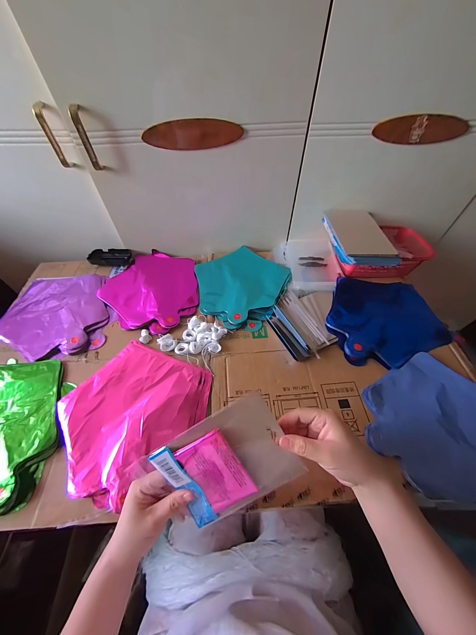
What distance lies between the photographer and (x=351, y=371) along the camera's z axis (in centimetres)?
46.1

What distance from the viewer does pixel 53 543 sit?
3.129ft

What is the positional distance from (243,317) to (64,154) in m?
0.500

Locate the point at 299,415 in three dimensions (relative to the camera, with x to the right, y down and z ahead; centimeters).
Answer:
(7.4, 11.8, 28.1)

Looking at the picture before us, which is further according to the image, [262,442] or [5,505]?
[5,505]

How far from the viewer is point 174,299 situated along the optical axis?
56.0 centimetres

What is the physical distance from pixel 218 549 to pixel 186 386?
28.8 cm

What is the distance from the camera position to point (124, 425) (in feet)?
1.271

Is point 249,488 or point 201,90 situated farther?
point 201,90

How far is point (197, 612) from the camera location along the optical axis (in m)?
0.353

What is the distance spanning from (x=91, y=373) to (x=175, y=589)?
384 mm

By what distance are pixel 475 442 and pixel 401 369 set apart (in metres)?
0.147

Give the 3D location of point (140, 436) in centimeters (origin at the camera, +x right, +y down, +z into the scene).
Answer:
(-15.5, 18.9, 37.3)

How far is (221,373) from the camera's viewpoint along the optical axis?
452 mm

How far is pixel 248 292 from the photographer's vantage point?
1.845 feet

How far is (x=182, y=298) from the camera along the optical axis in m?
0.566

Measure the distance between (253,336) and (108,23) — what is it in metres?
0.651

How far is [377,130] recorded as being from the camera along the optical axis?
0.485 meters

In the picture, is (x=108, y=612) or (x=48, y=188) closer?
(x=108, y=612)

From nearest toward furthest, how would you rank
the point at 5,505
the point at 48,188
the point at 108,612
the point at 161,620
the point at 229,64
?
the point at 108,612
the point at 5,505
the point at 161,620
the point at 229,64
the point at 48,188

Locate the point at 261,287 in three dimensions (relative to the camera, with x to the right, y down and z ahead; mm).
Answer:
(57, -73, 574)

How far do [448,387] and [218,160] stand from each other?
705 millimetres

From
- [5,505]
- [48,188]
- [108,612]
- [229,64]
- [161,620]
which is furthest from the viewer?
[48,188]
